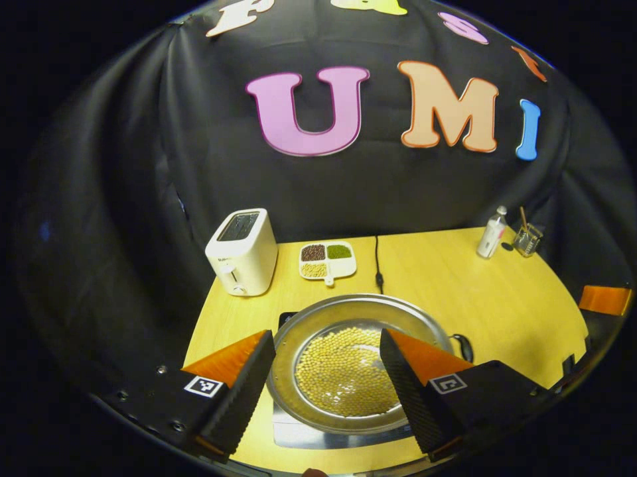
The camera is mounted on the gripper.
(1) Can you tell how far the spot at column 490, row 265 is from the camera? Measure in mm. Number only.
Solution: 494
(2) Check: the spot at column 188, row 246 nearer than 1000 millimeters to camera? Yes or no?
Solution: Yes
(3) What's nearer the camera in this picture, the spot at column 393, row 180 or the spot at column 198, row 342?
Solution: spot at column 198, row 342
(4) For the spot at column 391, row 212 and the spot at column 382, row 92, which is farther from the camera?
Solution: spot at column 391, row 212
(5) What's the distance to the spot at column 174, row 287 from the camera position? Measure in mm. Number only.
Solution: 535
